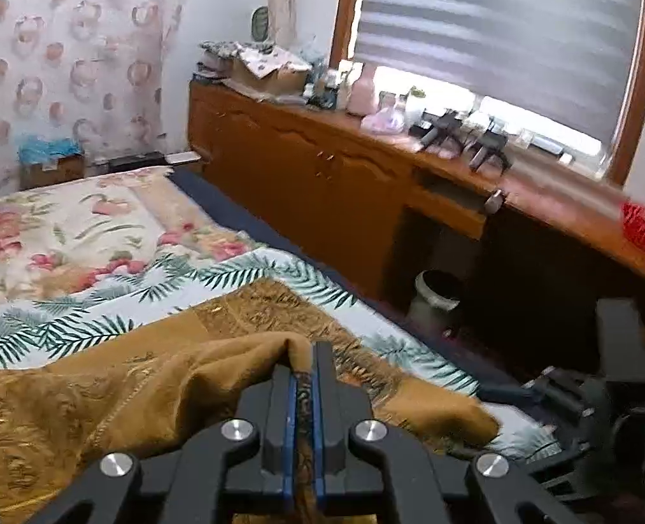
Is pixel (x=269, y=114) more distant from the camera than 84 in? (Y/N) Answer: N
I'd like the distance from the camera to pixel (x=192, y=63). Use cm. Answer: 194.6
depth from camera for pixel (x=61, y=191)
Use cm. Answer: 114.9
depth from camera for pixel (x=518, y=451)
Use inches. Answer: 13.2
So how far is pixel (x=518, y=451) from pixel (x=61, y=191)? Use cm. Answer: 145.4
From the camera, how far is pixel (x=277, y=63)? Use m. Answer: 1.671
